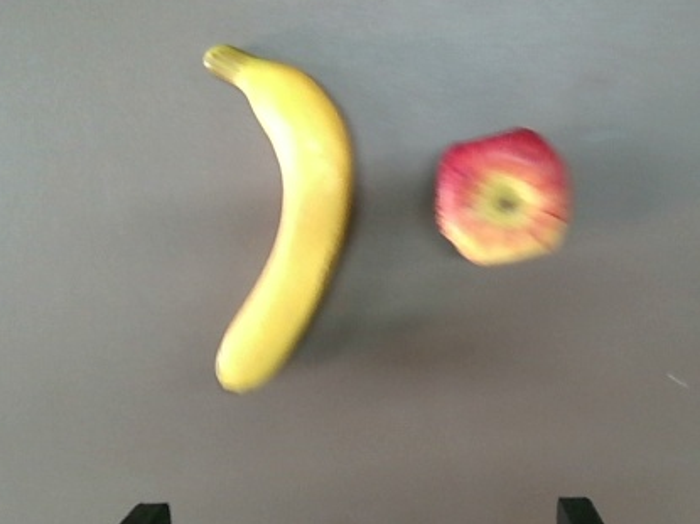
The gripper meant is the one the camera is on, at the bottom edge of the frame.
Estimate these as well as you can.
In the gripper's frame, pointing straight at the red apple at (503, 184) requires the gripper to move up.
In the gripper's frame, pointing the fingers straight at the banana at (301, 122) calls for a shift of 46 mm to the left and 122 mm up.
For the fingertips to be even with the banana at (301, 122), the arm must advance 182 mm.
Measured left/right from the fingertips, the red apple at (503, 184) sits 54 mm to the right.
